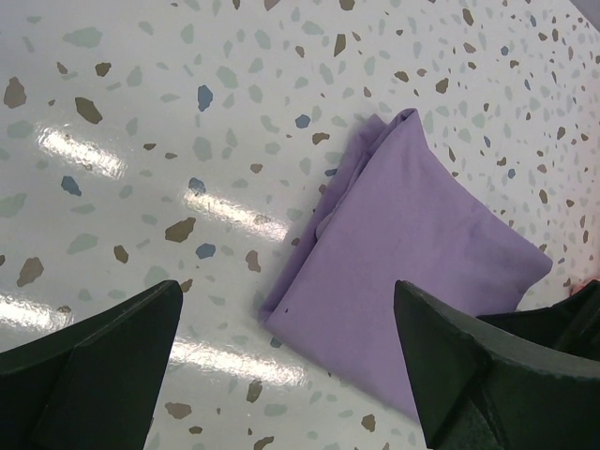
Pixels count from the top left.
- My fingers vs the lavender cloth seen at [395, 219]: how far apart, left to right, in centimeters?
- 8.8 centimeters right.
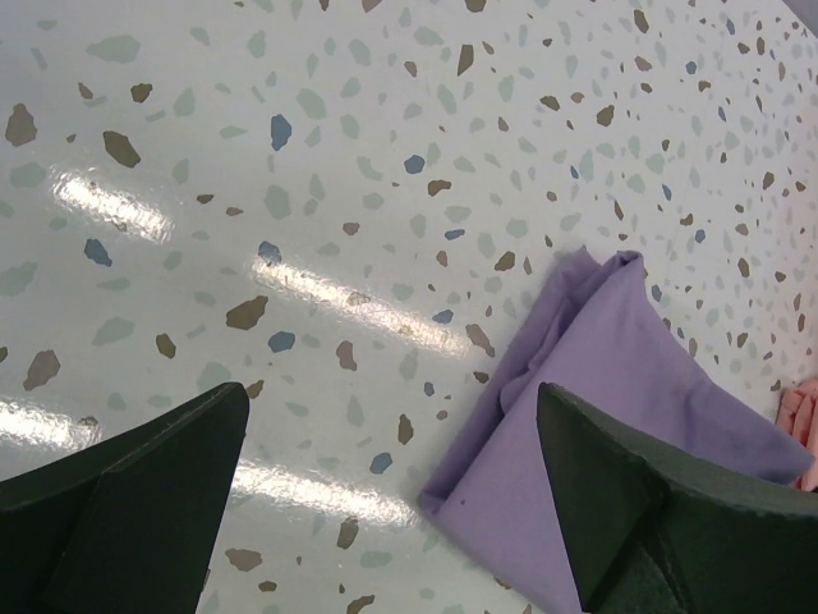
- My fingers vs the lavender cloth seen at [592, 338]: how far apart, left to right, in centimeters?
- 13.8 centimeters right.
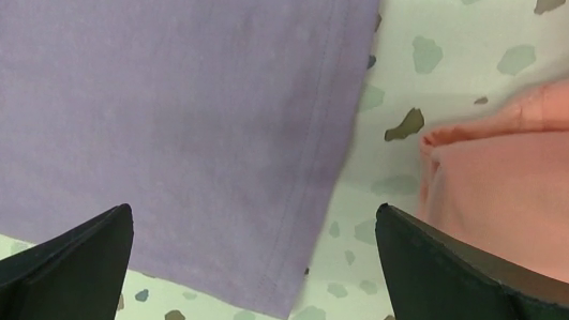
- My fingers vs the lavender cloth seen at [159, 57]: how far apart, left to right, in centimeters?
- 4.6 centimeters left.
